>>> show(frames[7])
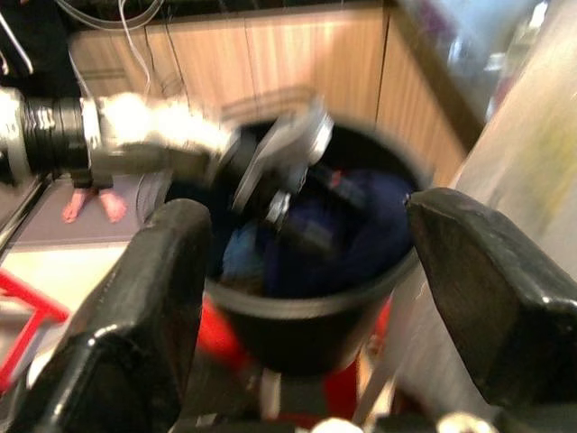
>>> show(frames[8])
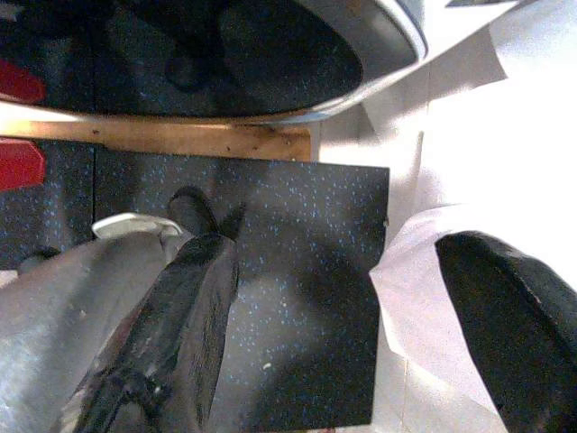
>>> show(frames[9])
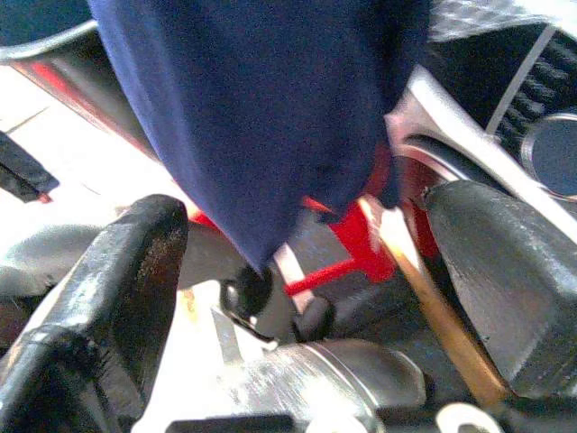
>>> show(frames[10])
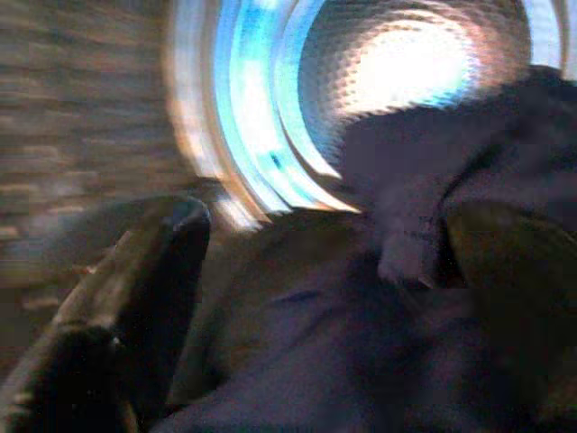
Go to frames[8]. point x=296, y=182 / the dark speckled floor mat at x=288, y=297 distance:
8 inches
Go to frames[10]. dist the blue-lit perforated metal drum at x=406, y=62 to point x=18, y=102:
18 inches
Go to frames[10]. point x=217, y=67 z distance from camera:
20 inches
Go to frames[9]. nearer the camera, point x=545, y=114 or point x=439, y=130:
Point x=545, y=114
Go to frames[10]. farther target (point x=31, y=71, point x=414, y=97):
Point x=414, y=97
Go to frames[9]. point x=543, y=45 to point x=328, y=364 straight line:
8 inches
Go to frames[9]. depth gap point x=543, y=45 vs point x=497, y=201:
5 inches
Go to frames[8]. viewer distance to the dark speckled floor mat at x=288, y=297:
24 inches
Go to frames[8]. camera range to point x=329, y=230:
24 inches
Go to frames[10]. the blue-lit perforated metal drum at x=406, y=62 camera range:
19 inches
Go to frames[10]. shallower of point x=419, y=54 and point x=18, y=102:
Point x=18, y=102
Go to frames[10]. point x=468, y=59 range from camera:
17 inches
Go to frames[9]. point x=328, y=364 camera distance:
8 inches
